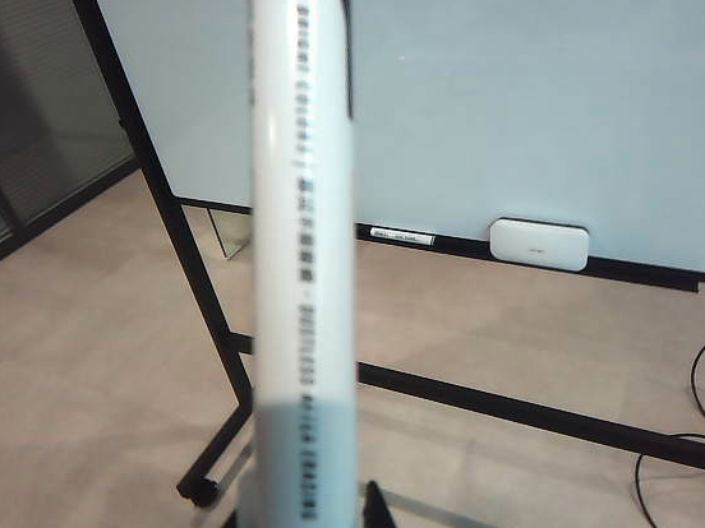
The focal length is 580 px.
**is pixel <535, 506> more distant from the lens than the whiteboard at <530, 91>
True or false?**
True

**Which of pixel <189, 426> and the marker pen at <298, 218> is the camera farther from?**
Pixel <189, 426>

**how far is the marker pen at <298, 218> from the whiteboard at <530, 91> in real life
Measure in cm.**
Roughly 69 cm

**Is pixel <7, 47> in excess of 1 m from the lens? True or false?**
True

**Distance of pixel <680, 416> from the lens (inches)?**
Roughly 53 in

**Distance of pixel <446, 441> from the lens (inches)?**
Roughly 55 in

